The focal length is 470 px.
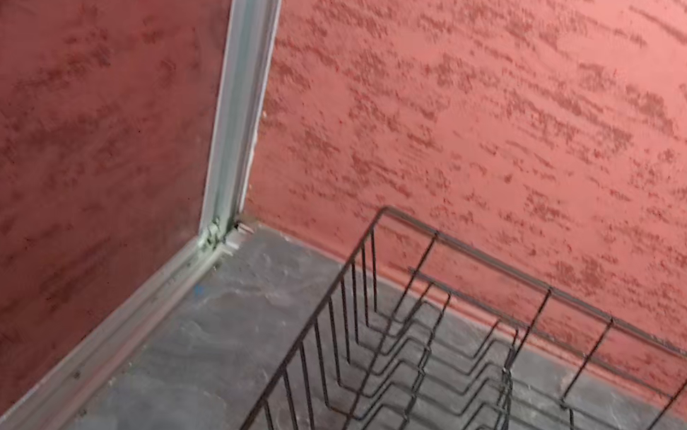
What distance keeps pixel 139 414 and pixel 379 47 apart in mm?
372

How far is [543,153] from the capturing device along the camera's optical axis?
0.48 m

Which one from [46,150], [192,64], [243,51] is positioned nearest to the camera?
[46,150]

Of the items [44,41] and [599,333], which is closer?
[44,41]

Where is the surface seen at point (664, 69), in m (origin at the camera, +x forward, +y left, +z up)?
(0.394, -0.303, 0.131)

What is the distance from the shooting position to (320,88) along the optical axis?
1.792 feet

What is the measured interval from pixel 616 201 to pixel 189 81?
447 mm

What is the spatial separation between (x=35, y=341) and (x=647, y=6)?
1.902 feet

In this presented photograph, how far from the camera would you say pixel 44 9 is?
1.073ft

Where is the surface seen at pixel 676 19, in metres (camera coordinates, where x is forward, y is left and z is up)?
(0.372, -0.298, 0.167)

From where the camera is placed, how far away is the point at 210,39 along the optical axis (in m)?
0.50

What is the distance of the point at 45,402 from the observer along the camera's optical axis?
46.6 cm

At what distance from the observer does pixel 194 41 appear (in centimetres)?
47.4

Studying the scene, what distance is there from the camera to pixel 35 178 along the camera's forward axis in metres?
0.38

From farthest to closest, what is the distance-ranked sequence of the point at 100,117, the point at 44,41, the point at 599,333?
the point at 599,333 → the point at 100,117 → the point at 44,41

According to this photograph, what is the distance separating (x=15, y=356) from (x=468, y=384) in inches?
15.53

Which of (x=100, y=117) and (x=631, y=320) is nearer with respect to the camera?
(x=100, y=117)

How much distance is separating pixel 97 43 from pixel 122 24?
0.97 inches

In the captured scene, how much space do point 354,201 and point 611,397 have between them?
1.320ft

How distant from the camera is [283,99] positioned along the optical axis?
0.57 meters

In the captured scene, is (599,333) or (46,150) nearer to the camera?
(46,150)

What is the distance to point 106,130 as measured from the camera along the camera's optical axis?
0.42 m

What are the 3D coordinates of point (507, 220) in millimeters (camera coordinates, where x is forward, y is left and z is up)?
(533, -194, -6)
